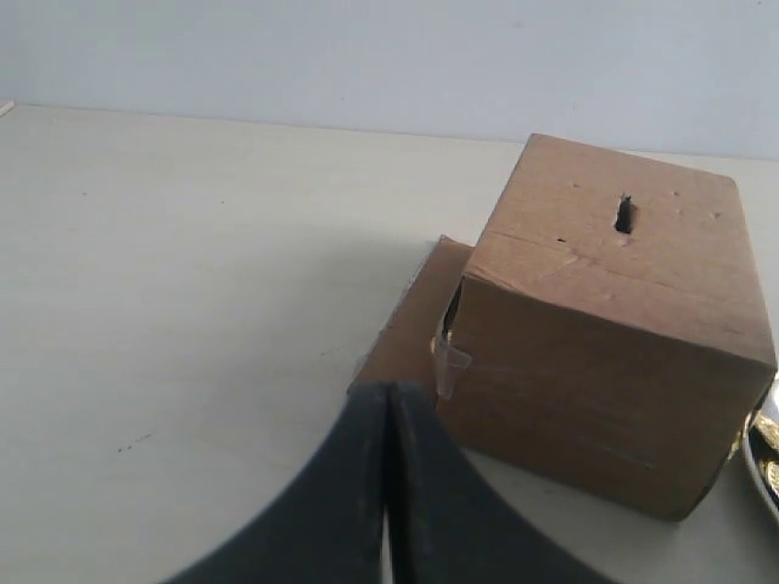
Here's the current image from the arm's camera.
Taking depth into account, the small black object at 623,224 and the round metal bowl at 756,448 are 14cm apart.
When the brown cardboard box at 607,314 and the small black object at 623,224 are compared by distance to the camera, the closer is the brown cardboard box.
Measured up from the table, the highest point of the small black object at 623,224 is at 10cm.
